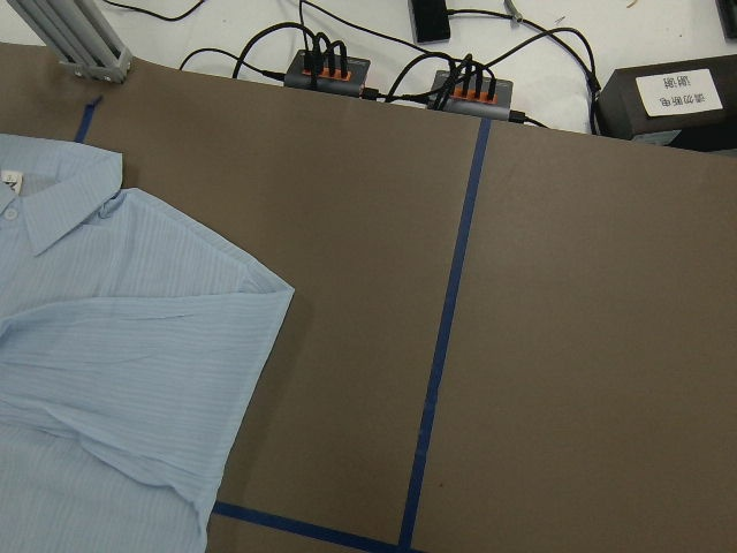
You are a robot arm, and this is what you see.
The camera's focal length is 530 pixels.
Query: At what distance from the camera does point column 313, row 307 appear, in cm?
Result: 48.3 centimeters from the camera.
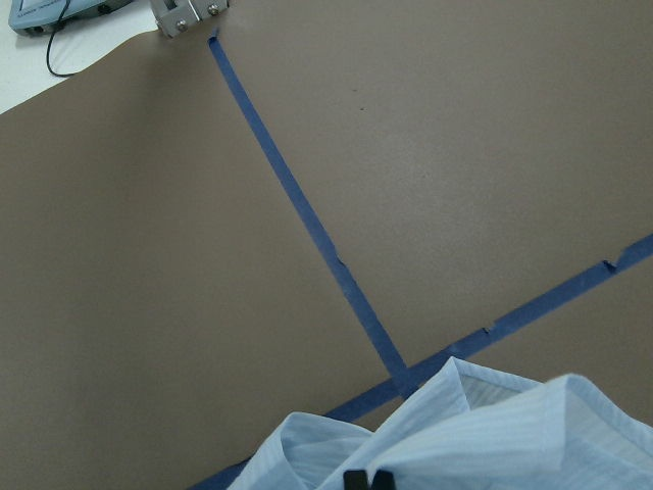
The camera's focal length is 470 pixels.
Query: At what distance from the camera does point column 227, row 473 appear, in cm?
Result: 24.8 centimeters from the camera.
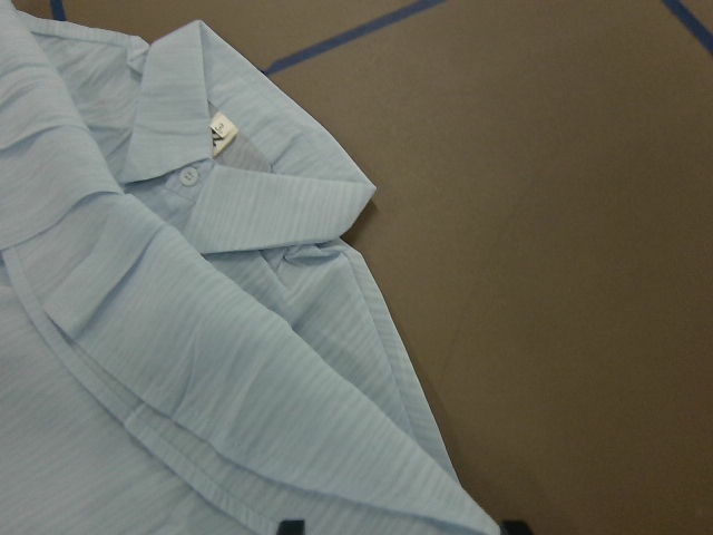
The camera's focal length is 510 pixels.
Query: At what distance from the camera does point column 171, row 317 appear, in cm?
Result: 27.9 centimeters from the camera.
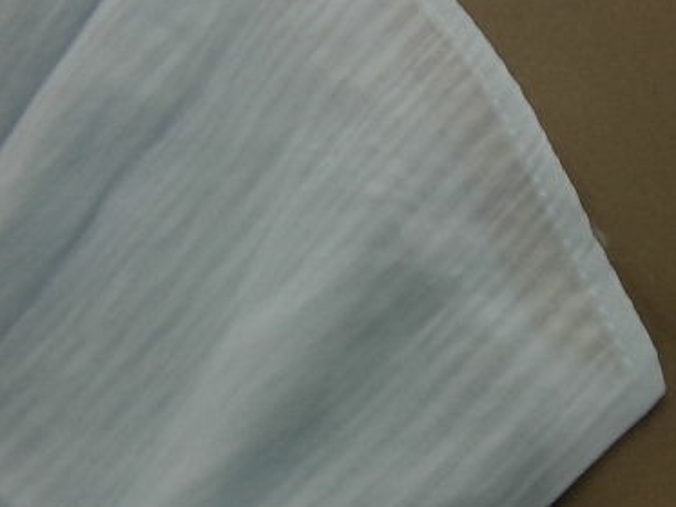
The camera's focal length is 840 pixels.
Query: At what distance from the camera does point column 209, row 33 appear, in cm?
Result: 18.6 centimeters from the camera.
